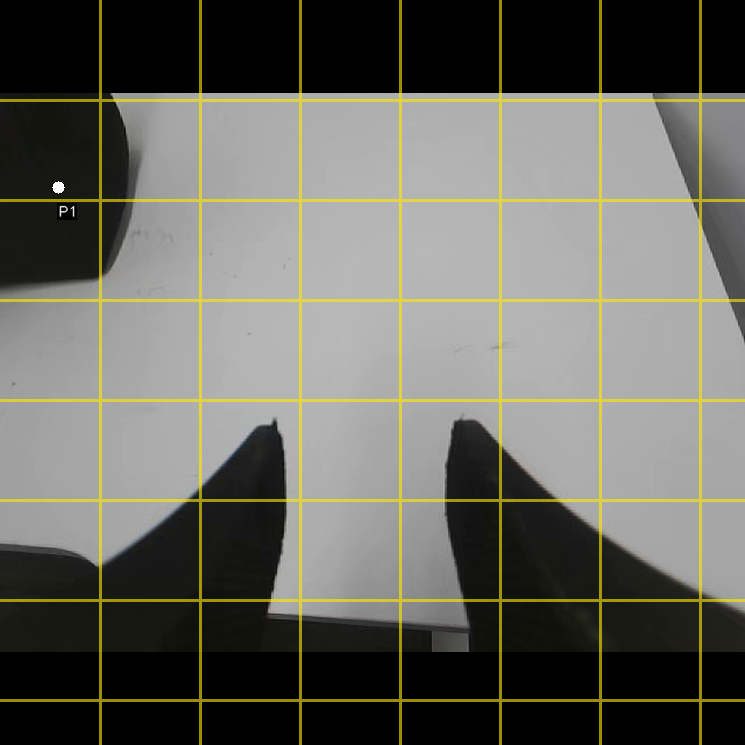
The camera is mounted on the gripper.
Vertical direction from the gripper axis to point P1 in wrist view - up
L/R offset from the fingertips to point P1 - left: 19.0cm
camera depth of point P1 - 36.3cm
